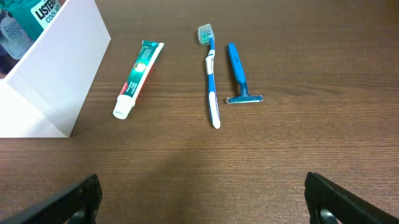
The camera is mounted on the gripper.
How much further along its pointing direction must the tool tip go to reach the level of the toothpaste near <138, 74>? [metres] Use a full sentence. Ignoring sideways offset, the toothpaste near <138, 74> is ahead of the fingertips along the gripper's pointing direction by 0.192 metres.
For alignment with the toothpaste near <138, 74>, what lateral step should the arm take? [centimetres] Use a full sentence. Measured sideways from the fingers, the position of the toothpaste near <138, 74> is 7.9 centimetres left.
